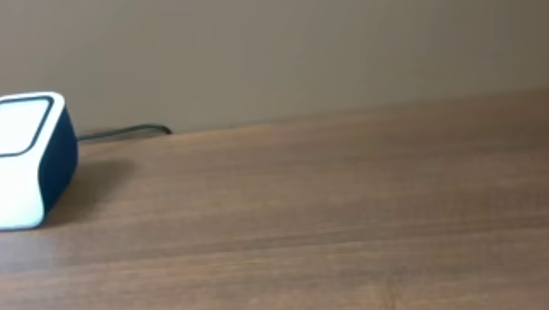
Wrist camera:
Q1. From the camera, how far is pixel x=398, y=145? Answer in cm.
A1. Somewhere near 55.0 cm.

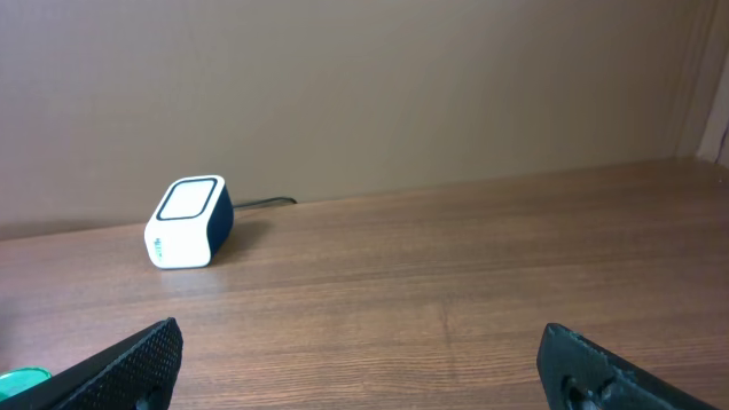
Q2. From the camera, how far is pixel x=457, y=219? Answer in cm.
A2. Somewhere near 52.5 cm.

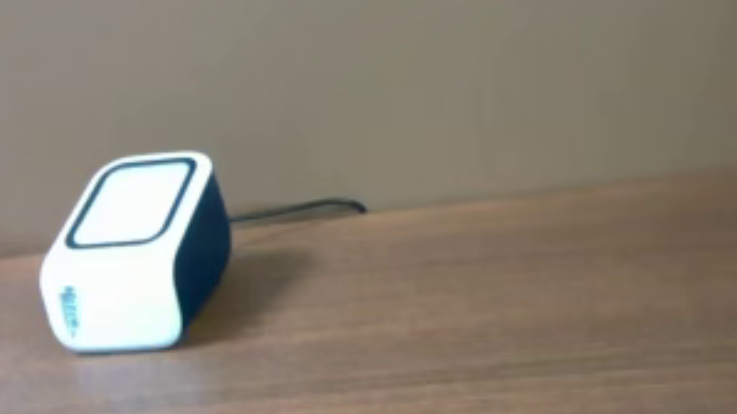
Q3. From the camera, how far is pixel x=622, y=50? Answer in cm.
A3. Somewhere near 57.0 cm.

